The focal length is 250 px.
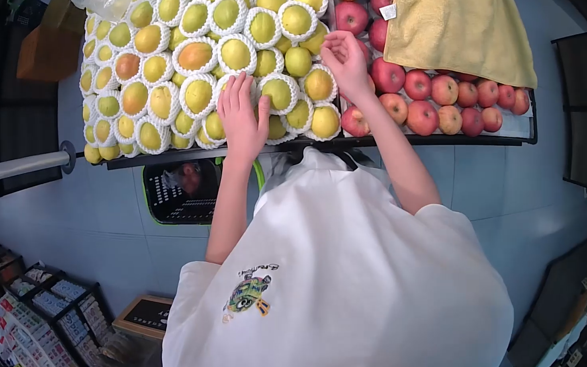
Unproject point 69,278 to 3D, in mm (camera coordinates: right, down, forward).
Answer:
(-2492, 1077, 1726)

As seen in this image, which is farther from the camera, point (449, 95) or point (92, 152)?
point (92, 152)

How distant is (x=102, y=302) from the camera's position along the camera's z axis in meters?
1.696

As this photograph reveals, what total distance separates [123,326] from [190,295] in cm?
169.6

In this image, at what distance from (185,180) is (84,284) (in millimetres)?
1811

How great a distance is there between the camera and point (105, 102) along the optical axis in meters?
0.451

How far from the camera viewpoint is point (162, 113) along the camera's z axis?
474 millimetres

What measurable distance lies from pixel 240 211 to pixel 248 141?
0.132 meters

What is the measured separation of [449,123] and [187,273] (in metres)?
0.663

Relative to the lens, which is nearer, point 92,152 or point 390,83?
point 390,83

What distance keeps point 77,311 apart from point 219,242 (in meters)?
2.321

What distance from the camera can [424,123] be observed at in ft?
1.626

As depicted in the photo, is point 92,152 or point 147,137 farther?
point 92,152

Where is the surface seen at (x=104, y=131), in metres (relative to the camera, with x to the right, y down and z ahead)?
(-0.494, -0.141, 0.497)

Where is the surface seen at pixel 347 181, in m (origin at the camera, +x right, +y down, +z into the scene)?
(0.093, -0.004, 0.416)

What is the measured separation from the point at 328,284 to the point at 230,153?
1.013ft

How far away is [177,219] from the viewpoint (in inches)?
50.21

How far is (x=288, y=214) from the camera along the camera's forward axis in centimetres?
37.3

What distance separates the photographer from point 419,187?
40.2 centimetres

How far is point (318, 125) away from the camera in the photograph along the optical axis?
52.5 centimetres

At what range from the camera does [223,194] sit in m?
0.454
